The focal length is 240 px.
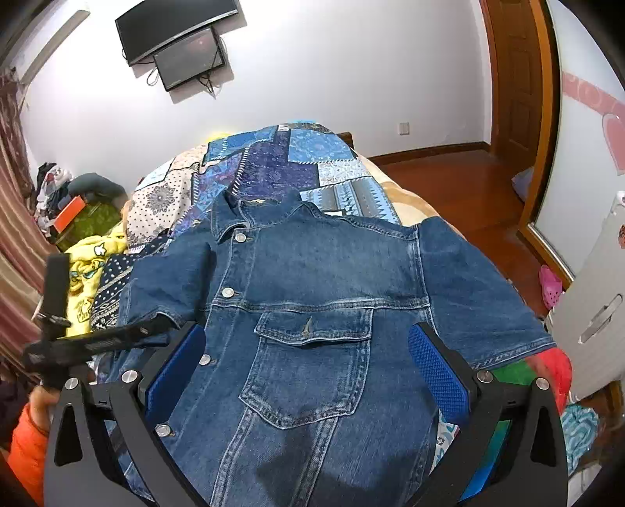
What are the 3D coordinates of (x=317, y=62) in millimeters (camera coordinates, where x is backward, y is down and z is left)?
(-1095, -1189, -79)

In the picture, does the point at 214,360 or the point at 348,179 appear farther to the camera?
the point at 348,179

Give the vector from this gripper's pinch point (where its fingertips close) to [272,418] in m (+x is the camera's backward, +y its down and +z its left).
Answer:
(-0.041, 0.098, 0.029)

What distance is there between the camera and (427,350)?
0.089m

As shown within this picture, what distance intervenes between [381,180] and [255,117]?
1149mm

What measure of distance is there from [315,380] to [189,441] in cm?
13.4

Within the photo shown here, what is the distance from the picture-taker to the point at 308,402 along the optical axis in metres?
0.185

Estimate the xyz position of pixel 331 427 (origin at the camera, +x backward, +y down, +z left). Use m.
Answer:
(-0.151, 0.129, -0.020)

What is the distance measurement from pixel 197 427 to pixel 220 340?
0.119 metres

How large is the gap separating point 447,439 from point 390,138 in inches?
70.22

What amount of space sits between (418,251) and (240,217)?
0.974ft

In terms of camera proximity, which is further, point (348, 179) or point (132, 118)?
point (132, 118)

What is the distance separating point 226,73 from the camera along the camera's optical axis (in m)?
1.067

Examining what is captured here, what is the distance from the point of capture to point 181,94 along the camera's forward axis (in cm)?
108.5

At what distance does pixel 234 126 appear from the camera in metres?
1.322

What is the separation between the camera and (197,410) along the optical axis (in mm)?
182

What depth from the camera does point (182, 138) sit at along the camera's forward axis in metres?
1.293

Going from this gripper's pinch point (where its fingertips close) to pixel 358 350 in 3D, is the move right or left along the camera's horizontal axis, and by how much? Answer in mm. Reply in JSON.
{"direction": "right", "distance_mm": 53}

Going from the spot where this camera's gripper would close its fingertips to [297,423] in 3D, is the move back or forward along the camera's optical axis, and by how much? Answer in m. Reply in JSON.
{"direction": "forward", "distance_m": 0.031}

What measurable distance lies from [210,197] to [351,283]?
0.465m

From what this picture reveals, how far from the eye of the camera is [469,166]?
4.587 ft

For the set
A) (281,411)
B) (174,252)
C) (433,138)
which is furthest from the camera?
(433,138)

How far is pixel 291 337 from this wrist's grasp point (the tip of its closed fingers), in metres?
0.136

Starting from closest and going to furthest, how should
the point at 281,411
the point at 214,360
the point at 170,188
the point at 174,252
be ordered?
the point at 281,411, the point at 214,360, the point at 174,252, the point at 170,188

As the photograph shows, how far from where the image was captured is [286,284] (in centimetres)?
31.4

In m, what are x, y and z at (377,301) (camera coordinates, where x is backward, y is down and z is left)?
(-0.260, 0.047, -0.081)

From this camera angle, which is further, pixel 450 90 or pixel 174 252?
pixel 450 90
